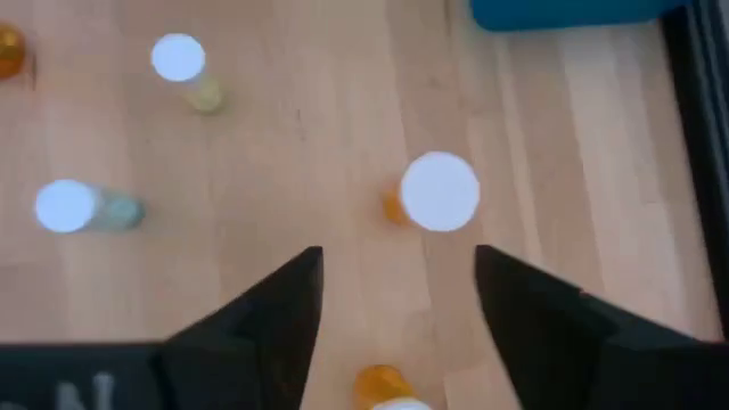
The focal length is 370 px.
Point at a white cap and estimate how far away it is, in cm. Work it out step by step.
Location: (439, 186)
Endpoints: (400, 191), (478, 191)
Apparent size = 478 - 400 = 78 px
True size ≈ 4.4 cm
Depth = focal length · true size / apparent size = 370 · 4.4 / 78 = 20.9 cm
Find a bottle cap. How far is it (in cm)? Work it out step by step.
Location: (66, 199)
Endpoints: (66, 180), (66, 232)
Apparent size = 232 - 180 = 52 px
True size ≈ 2.5 cm
Depth = focal length · true size / apparent size = 370 · 2.5 / 52 = 17.8 cm
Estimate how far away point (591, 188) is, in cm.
29.3
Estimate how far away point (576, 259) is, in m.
0.286
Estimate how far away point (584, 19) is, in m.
0.281
